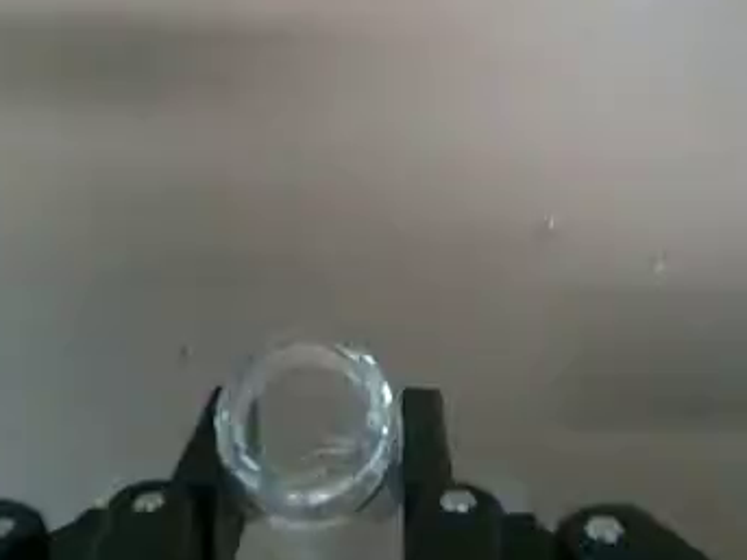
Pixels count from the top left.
1. Does the tiny sample vial located at (x=310, y=412) have a width larger than 5 cm? Reply YES or NO.
NO
